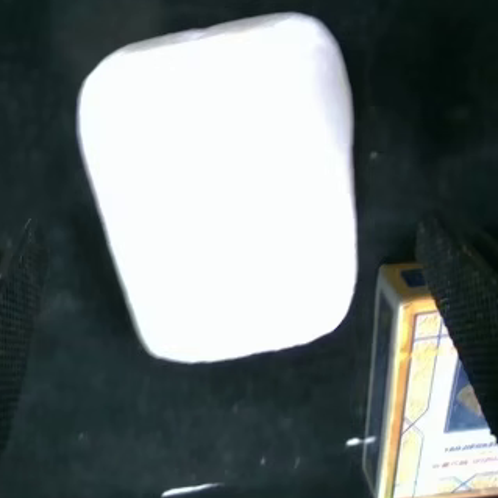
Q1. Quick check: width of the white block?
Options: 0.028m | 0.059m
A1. 0.059m

